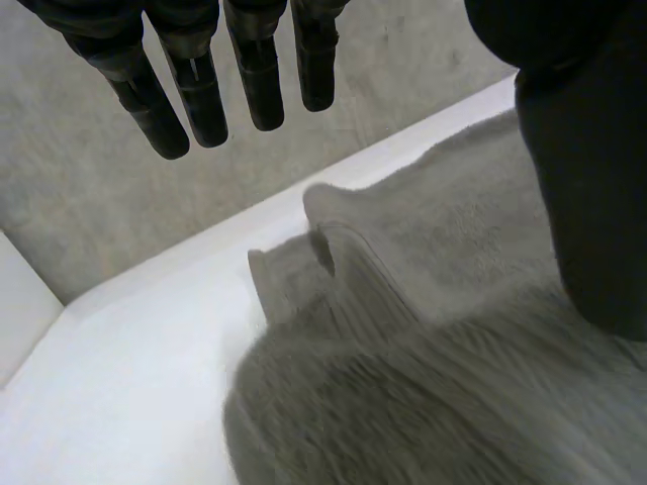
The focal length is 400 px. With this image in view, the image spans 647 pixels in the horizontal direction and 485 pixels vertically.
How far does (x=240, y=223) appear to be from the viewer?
0.605m

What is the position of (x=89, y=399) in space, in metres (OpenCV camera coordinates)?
(-0.185, 0.121, 0.309)

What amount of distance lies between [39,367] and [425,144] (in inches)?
21.62

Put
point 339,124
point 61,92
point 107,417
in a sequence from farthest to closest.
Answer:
1. point 339,124
2. point 61,92
3. point 107,417

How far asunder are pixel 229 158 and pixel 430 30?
0.408 meters

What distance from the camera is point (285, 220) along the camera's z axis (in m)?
0.520

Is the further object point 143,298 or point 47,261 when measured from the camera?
point 47,261

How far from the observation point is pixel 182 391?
0.265 m

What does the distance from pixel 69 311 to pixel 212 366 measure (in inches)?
16.81

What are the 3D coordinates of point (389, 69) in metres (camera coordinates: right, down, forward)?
(0.112, -0.304, 0.678)

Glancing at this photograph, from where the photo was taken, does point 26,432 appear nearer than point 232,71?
Yes

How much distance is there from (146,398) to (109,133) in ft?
1.500

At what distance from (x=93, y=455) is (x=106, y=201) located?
460 millimetres

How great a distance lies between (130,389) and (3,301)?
1.066 feet

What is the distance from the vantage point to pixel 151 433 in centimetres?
23.8

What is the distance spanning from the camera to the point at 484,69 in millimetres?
728

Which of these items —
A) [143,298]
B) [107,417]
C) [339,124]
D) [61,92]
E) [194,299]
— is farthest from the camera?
[339,124]

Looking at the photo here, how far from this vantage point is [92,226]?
61.4 centimetres

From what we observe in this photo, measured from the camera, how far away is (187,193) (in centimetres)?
64.1

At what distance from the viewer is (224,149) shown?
639mm

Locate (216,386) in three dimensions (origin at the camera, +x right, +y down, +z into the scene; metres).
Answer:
(-0.069, 0.090, 0.253)

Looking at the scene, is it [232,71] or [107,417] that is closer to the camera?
[107,417]

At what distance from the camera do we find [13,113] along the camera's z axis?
0.547 metres
